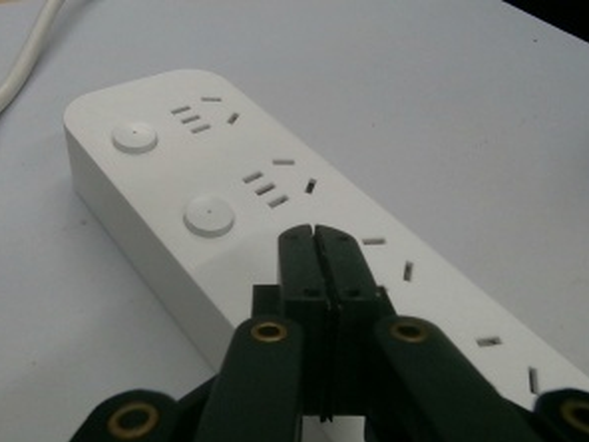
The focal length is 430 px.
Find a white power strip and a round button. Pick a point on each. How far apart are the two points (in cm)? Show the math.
White power strip: pixel (199, 180), depth ≈ 13.5 cm
Round button: pixel (207, 216), depth ≈ 12.4 cm
Offset across the image ≈ 1.2 cm
Depth offset = 13.5 − 12.4 = 1.1 cm
Distance = √(offset across the image² + depth offset²) = √(1.2² + 1.1²) = 1.6 cm
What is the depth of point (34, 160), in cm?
17.1
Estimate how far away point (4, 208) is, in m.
0.154
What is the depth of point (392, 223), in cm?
13.7
